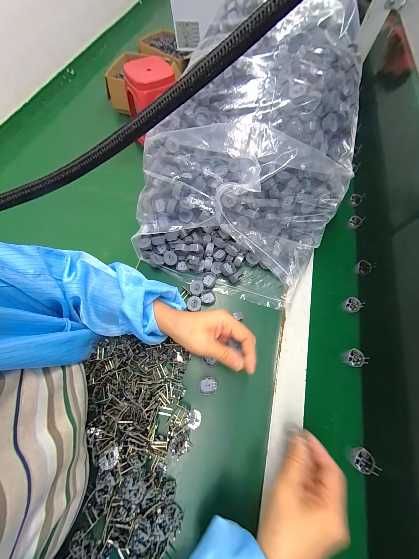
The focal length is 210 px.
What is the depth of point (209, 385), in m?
0.33
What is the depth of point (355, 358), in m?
0.35
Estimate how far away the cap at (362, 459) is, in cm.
29.9
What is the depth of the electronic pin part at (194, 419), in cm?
31.5
